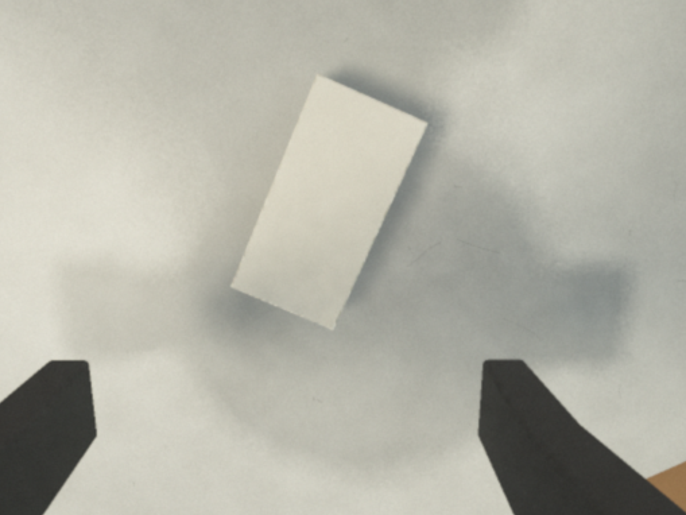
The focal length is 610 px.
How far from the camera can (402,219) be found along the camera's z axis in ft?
0.614

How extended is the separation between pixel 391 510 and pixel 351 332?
66 millimetres

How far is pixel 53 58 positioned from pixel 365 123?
9.5 cm

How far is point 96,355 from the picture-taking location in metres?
0.198

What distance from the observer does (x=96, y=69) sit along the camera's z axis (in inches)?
7.00

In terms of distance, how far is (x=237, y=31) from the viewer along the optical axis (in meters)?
0.175

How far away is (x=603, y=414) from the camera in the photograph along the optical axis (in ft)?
0.659

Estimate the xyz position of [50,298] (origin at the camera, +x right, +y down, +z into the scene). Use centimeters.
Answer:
(-9.4, 1.3, 19.4)

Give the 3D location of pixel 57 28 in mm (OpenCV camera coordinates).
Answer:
(-83, -67, 175)

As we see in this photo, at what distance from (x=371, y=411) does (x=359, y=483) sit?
27 mm

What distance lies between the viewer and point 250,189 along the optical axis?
18.5 cm

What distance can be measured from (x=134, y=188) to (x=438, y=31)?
102 mm

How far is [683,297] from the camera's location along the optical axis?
192mm

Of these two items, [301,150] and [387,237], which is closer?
[301,150]

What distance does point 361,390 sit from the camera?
200 millimetres
